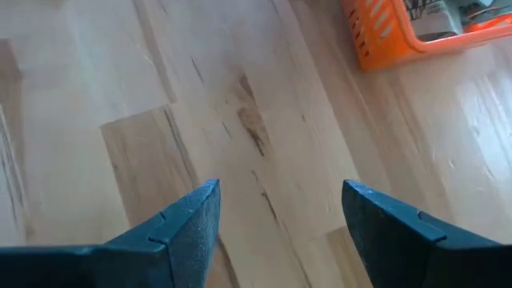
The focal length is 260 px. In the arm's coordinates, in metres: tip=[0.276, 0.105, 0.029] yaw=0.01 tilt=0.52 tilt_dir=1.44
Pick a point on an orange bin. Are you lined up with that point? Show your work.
Orange bin: at (388, 44)
Where the gripper would land: (271, 188)
Error right in the picture: about 0.053 m
Error up in the picture: about 0.069 m
Picture right, in the arm's axes = (cos(yaw), sin(yaw)) = (cos(0.01), sin(0.01)) = (1.000, 0.010)
Picture up, in the arm's axes = (-sin(yaw), cos(yaw)) = (-0.010, 1.000)
Move = error right * picture right + error up * picture up = 0.053 * (1.000, 0.010) + 0.069 * (-0.010, 1.000) = (0.052, 0.070) m
Goal = tip + move = (0.276, 0.105) + (0.052, 0.070) = (0.328, 0.175) m
Length of the move = sqrt(0.052^2 + 0.070^2) = 0.087 m
Lined up (within 0.02 m)? 0.087 >= 0.02, so no
